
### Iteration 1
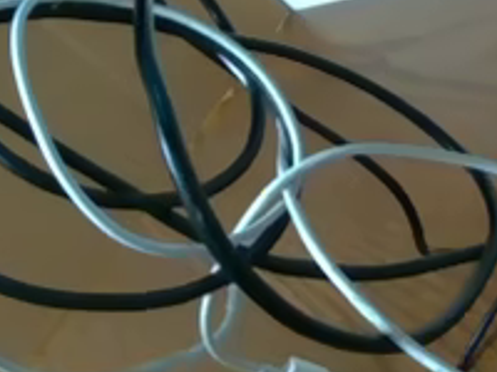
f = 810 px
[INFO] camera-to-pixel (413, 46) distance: 0.709 m
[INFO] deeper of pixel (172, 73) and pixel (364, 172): pixel (172, 73)

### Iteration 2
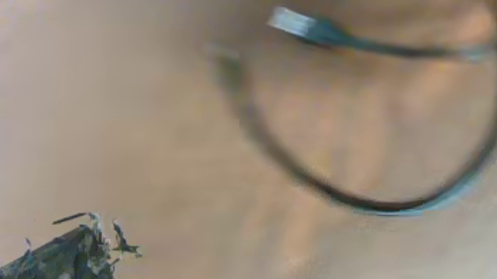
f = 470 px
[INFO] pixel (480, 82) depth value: 0.216 m
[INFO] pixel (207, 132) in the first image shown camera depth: 1.012 m
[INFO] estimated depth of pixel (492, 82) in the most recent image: 0.214 m
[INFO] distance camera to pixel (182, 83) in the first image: 1.022 m
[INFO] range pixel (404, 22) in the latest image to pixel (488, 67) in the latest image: 0.049 m
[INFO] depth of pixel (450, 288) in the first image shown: 0.472 m
